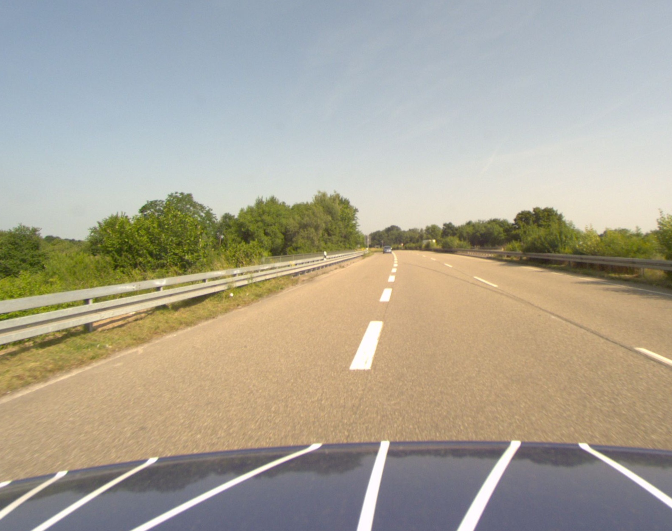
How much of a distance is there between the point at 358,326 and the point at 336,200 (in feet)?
211

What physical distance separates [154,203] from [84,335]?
82259 millimetres

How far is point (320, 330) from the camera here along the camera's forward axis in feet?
26.1

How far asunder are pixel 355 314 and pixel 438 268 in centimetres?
1594

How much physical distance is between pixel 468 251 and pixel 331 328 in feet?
139

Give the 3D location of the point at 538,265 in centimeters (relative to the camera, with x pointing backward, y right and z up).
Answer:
(-2153, 1208, 2)

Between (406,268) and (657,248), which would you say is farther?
(406,268)

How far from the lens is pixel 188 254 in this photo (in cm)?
1610

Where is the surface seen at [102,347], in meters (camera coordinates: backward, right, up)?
(-7.24, -3.90, -1.38)

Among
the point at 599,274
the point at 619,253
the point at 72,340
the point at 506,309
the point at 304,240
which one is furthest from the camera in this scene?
the point at 304,240

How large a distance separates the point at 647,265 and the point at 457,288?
20.3 feet

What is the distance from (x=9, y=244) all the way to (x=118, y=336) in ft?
226

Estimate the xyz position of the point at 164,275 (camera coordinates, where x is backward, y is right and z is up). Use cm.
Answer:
(-1396, -566, -31)

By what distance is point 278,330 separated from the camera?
323 inches

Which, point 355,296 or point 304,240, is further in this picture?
point 304,240

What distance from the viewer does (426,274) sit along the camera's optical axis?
66.2 feet

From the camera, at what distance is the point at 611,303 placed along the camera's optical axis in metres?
9.03

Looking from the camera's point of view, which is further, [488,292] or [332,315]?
[488,292]

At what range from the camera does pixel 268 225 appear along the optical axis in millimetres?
62205

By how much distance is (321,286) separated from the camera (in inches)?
660

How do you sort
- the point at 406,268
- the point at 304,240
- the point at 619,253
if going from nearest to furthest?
1. the point at 619,253
2. the point at 406,268
3. the point at 304,240

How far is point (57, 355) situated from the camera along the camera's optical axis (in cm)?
679

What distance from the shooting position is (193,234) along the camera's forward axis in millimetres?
15724
